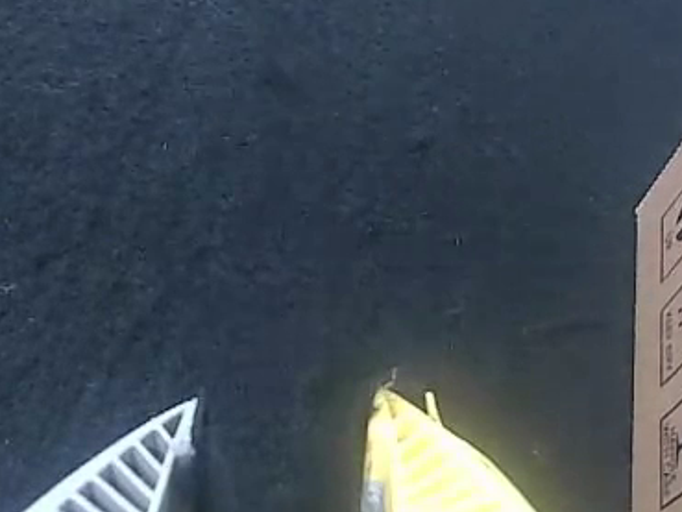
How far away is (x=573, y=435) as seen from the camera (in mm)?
182

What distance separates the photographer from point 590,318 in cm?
20.1

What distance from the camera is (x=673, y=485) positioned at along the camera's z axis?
0.157 metres

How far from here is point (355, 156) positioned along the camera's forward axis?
0.231m

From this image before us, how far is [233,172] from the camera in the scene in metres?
0.223

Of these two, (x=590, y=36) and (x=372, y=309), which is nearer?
(x=372, y=309)

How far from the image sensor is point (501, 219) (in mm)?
220

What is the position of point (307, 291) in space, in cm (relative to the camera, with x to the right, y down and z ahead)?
(-0.8, 0.8, 19.9)

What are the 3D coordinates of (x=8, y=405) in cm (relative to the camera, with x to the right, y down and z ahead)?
(-7.0, 3.2, 17.3)

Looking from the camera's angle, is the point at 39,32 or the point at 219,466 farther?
the point at 39,32

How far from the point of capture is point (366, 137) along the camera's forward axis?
23.6cm

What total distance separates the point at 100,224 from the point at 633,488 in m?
0.138

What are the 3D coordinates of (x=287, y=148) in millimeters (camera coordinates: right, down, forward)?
(-15, -29, 231)

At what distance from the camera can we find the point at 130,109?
9.28 inches

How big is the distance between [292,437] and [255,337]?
0.027 m

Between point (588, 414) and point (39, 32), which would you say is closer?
point (588, 414)

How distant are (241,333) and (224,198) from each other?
4.3cm

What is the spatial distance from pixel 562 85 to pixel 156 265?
13.6 centimetres

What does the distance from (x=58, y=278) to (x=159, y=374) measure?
0.121 feet

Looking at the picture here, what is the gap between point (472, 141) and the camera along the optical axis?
9.39 inches
